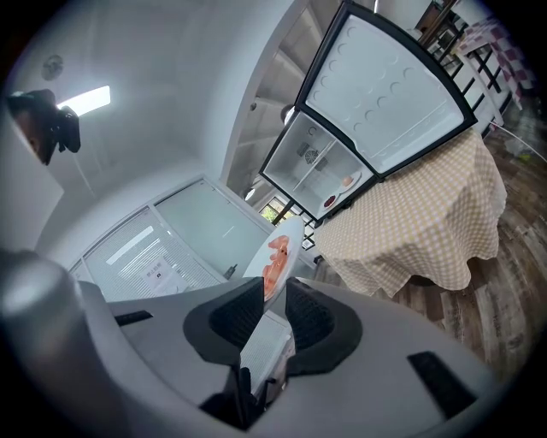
Given 8.2 m, is the point at (263, 119) nearer the camera than that?
Yes.
is the camera less than 2.7 m away from the point at (235, 273)
Yes.
Give me the depth of the point at (355, 191). I need it in metres.
0.55 m.
